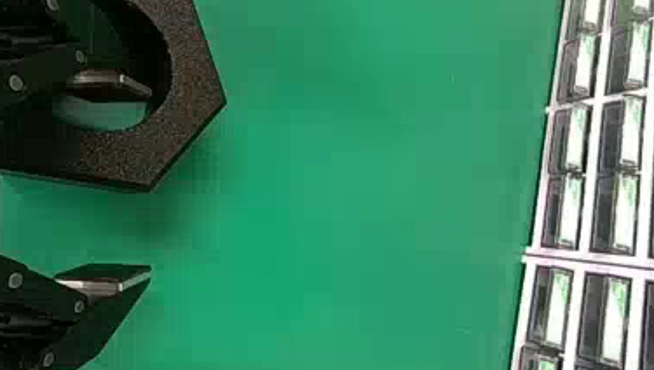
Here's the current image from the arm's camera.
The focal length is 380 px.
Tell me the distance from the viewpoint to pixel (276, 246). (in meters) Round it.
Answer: 0.27 meters
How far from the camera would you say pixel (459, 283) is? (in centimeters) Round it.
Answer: 34 centimeters
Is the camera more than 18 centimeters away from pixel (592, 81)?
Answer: Yep
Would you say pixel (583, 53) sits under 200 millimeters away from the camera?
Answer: Nope
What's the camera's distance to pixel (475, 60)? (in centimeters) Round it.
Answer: 38 centimeters
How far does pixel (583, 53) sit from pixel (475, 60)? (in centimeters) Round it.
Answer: 13 centimeters
